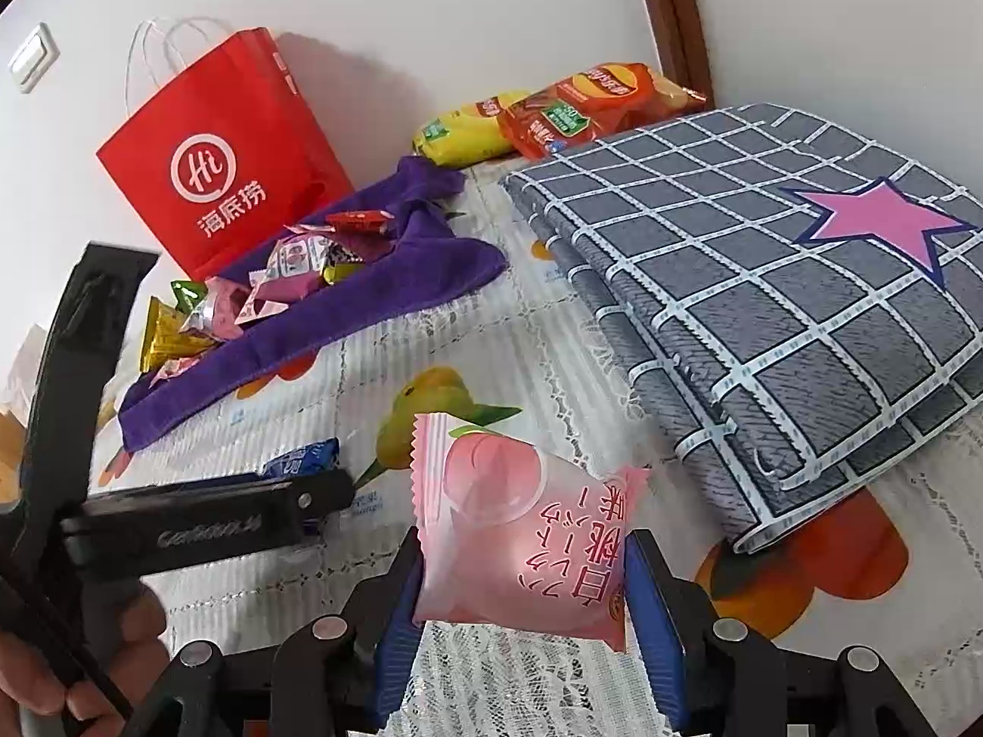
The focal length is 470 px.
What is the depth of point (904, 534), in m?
0.124
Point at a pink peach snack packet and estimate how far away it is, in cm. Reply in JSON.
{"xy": [522, 535], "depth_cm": 10.5}
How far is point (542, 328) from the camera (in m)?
0.245
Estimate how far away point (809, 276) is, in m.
0.169
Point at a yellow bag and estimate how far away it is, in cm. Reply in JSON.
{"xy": [464, 136], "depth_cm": 43.1}
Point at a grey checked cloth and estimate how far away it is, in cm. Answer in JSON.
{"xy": [792, 368], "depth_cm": 14.4}
